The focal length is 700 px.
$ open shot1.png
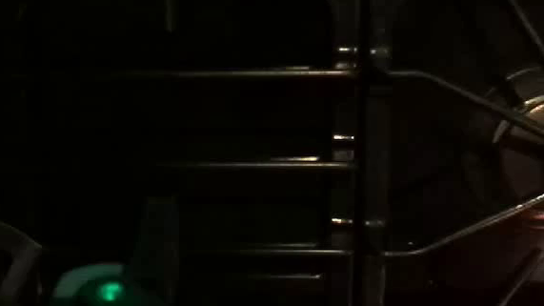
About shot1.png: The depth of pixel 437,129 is 421 mm.
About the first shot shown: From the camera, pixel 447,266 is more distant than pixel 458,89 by 72 mm.
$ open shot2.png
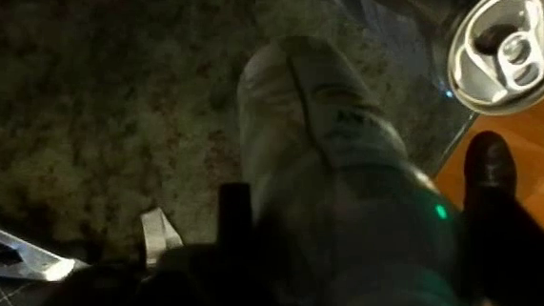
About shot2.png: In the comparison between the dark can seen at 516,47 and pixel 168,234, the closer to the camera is the dark can seen at 516,47.
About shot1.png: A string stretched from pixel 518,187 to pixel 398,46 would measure 105 mm.
